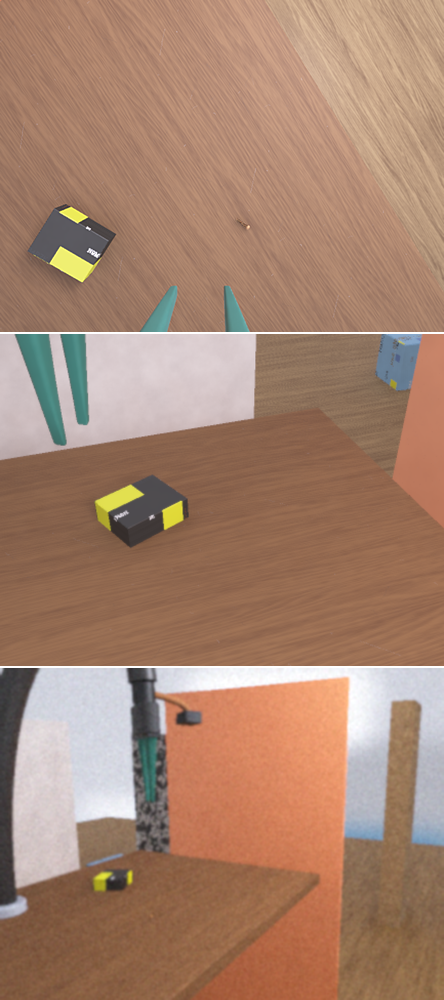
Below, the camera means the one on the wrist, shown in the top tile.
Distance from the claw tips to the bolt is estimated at 227 mm.
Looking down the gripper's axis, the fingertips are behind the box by 189 mm.
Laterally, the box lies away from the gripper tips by 186 mm left.
